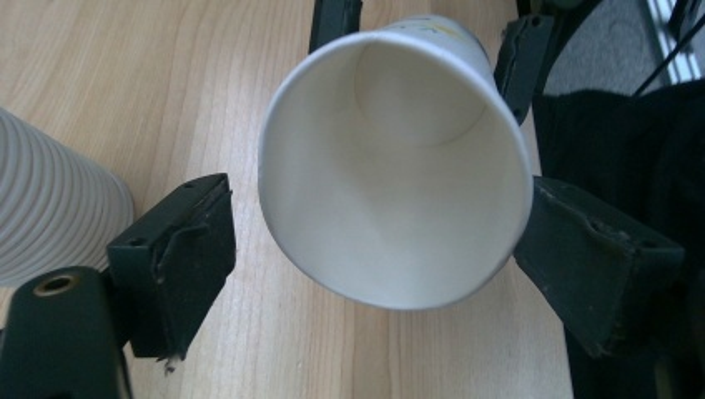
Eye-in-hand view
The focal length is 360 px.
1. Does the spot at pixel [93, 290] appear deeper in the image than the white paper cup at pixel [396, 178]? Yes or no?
no
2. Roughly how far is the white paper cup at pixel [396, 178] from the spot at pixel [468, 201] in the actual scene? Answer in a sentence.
The straight-line distance between the white paper cup at pixel [396, 178] and the spot at pixel [468, 201] is 2.8 cm.
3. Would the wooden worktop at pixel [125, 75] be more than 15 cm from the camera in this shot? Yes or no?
yes
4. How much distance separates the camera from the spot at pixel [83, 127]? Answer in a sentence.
The range from the camera to the spot at pixel [83, 127] is 22.5 cm.
